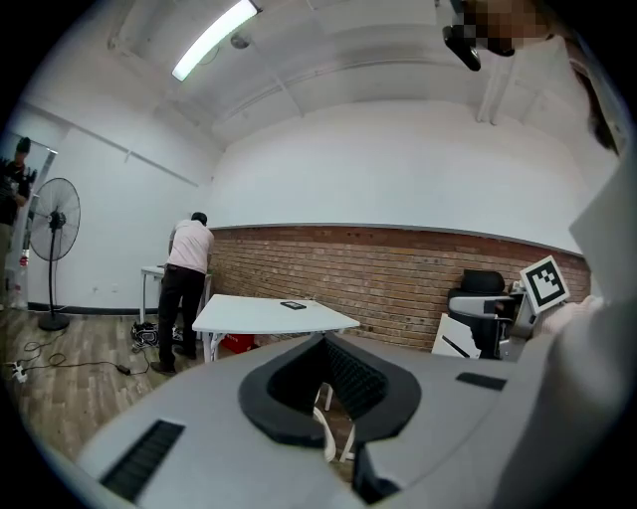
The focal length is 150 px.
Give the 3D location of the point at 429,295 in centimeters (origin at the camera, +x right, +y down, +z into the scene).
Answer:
(83.0, 30.9, 96.8)

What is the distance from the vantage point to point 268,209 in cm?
152.4

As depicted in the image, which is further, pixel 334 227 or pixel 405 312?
pixel 334 227

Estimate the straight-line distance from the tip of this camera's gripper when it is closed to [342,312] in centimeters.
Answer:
118.5

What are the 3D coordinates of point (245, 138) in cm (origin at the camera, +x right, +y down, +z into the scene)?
(-131.0, -205.7, 208.5)

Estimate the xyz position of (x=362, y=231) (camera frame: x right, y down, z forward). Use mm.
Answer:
(370, -207, 1254)

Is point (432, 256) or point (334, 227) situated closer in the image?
point (432, 256)

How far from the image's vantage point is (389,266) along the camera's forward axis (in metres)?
1.123

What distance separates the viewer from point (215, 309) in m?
0.651

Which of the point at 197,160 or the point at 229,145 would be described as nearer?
the point at 197,160

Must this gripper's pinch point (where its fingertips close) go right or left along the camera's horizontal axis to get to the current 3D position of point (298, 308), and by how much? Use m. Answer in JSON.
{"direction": "left", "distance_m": 0.151}

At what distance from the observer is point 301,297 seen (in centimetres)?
136.6

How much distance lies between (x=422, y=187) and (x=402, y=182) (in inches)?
6.34

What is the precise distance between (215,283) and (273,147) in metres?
2.076

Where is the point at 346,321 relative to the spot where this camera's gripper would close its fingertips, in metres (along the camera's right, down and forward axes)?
(0.146, 0.327, 0.697)

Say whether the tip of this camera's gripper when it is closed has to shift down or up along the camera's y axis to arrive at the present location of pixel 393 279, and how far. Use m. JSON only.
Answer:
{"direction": "down", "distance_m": 0.141}

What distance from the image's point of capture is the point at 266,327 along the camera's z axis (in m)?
0.578

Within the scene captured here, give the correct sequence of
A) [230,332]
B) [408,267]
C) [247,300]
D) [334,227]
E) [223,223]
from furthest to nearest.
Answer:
1. [223,223]
2. [334,227]
3. [408,267]
4. [247,300]
5. [230,332]

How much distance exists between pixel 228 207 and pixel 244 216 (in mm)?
440

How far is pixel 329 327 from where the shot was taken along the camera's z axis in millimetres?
691

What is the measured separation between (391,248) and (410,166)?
70.9 cm

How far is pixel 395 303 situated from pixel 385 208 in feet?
2.431

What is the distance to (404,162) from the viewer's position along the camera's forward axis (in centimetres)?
104.6

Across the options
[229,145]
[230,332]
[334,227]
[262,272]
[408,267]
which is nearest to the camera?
[230,332]

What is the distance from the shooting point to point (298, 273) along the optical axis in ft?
4.660

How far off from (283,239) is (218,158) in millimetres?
2386

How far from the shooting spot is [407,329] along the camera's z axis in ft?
3.227
